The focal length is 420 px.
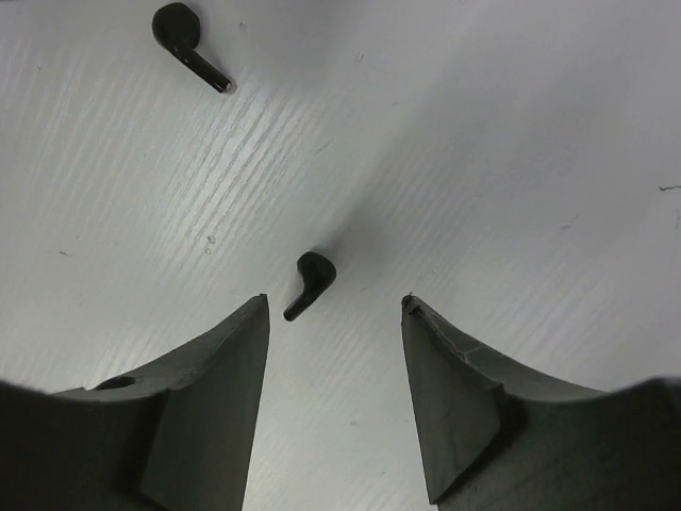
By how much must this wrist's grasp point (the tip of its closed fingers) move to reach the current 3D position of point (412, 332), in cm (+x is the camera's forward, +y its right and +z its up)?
(-1.8, 2.5, -0.7)

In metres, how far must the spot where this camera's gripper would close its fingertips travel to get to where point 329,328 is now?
0.031

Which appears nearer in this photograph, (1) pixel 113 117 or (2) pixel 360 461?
(1) pixel 113 117

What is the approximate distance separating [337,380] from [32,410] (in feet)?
0.502

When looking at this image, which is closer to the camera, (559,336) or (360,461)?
(559,336)

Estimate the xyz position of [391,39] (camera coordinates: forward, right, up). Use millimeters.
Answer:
(144, 18, 76)

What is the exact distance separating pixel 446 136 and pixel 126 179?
12.6 centimetres

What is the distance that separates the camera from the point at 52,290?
7.19 inches

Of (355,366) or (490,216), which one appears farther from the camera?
(355,366)

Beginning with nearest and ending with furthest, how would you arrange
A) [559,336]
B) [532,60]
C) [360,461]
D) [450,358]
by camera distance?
[450,358]
[532,60]
[559,336]
[360,461]

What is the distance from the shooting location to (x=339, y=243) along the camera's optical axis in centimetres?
16.6

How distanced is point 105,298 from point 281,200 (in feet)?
0.301

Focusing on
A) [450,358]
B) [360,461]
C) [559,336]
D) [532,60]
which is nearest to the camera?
[450,358]

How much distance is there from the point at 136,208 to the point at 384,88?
4.29 inches

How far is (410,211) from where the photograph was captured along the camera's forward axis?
0.160 m

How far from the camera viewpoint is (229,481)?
9.7 cm

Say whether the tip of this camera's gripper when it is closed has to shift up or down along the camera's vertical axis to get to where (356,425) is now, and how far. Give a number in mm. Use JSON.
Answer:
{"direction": "down", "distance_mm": 61}

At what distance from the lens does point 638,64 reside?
14.0cm

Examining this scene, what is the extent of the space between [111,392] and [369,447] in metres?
0.154

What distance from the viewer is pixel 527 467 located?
0.190 feet

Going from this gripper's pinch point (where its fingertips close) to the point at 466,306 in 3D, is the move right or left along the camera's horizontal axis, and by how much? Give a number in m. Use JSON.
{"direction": "right", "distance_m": 0.053}

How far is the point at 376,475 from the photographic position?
198 mm

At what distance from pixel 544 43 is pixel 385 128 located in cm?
6.0

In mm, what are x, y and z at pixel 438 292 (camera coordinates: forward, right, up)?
(169, 40, -14)

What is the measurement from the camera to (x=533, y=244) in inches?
6.31

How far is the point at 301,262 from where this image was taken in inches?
6.41

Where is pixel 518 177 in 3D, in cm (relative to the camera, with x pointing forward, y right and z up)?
(15.4, 6.6, 3.0)
